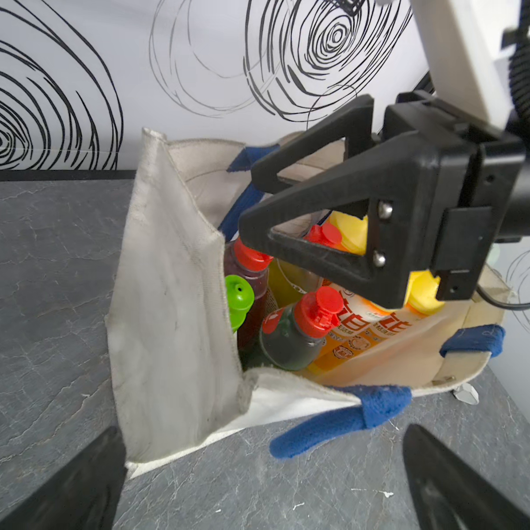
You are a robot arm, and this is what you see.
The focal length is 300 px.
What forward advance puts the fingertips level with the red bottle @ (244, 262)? About 13 centimeters.
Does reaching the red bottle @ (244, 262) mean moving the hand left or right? It's left for the red bottle @ (244, 262).
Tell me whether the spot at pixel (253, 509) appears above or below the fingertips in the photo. The spot at pixel (253, 509) appears below the fingertips in the photo.
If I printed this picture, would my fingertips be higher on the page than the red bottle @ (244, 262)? No.
